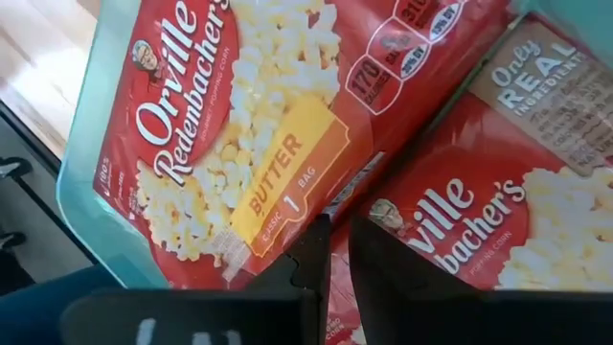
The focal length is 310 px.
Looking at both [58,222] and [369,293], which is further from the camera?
[58,222]

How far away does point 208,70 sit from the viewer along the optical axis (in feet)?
0.37

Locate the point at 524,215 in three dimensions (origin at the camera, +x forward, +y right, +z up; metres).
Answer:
(0.095, 0.066, -0.013)

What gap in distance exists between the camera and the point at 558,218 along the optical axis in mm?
91

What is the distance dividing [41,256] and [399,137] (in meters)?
2.53

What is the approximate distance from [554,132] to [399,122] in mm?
43

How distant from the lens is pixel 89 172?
0.15 meters

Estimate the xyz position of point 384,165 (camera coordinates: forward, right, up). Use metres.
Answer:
(0.108, 0.027, 0.003)

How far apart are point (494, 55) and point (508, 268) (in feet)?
0.22

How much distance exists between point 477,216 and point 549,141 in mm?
30

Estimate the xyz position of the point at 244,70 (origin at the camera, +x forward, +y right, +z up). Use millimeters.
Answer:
(106, -22, 35)

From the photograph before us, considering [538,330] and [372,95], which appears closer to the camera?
[538,330]

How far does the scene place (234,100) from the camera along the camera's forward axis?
0.11m

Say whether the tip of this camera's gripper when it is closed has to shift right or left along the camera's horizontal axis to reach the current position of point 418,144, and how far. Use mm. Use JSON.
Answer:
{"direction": "right", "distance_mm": 27}

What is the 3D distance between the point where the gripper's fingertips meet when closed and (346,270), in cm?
2.1

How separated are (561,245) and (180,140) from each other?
5.33 inches

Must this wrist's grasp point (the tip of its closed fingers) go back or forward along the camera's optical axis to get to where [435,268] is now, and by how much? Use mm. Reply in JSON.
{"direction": "back", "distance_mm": 43}

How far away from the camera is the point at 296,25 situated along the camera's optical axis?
9.6cm

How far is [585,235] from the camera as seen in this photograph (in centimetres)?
8.8

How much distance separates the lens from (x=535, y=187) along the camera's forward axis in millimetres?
92

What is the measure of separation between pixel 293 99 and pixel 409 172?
48 millimetres

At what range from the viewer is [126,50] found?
122 millimetres

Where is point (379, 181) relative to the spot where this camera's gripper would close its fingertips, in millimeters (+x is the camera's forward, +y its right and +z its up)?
(4, 16, 16)

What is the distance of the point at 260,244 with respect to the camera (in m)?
0.12

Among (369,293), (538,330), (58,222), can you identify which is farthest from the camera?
(58,222)

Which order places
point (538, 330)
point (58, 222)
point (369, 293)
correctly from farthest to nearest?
point (58, 222) → point (369, 293) → point (538, 330)
